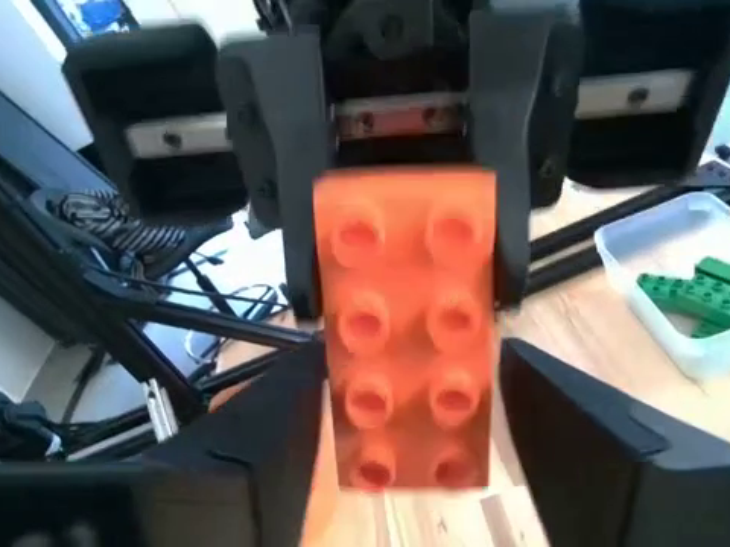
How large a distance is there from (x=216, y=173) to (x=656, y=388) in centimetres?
45.3

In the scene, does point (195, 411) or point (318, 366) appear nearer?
point (318, 366)

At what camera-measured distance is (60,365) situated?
2.861 metres

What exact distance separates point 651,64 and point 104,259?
70.80 inches

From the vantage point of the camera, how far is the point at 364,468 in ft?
0.346

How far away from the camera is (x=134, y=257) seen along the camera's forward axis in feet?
5.537

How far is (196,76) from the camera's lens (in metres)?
0.144

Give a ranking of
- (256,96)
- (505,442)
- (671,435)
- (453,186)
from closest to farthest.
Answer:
(671,435) → (453,186) → (256,96) → (505,442)

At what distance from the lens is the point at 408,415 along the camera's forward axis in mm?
102

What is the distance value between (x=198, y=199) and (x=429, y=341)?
111 mm

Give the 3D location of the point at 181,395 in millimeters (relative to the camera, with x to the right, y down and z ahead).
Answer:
(-230, 154, 620)

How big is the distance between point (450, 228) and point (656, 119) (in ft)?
0.352

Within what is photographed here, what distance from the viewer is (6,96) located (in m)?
2.777

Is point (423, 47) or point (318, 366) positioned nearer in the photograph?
point (318, 366)

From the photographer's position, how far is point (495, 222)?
96 mm

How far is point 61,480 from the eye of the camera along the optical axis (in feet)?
0.118

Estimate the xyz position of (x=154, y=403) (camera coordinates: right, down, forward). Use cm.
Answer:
(-25.7, 15.9, 60.2)

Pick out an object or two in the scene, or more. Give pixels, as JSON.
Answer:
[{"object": "clear tray", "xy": [634, 251]}]
